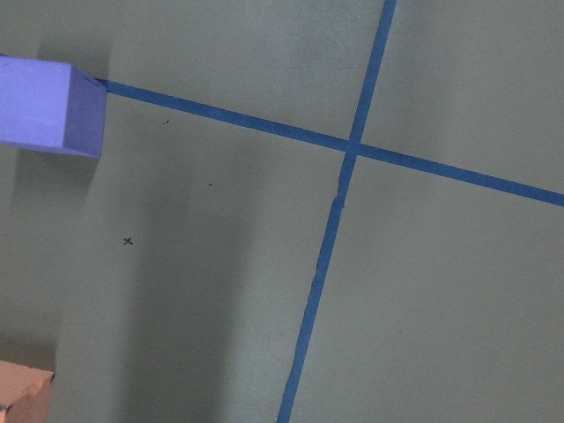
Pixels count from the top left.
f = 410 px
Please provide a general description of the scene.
A grey surface is marked with two blue lines that cross in the upper right part of the view. A purple block is at the upper left, and part of an orange or salmon-coloured block is visible at the lower left. A small dark cross-shaped mark appears on the surface between them.
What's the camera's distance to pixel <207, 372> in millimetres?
348 millimeters
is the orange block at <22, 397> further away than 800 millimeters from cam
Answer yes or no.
no
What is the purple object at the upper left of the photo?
It is a block with flat faces, partly cut off by the edge of the photo.
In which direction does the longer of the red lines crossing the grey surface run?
The lines are blue, not red.
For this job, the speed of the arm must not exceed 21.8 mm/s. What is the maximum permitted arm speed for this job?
The maximum permitted arm speed is 21.8 mm/s.
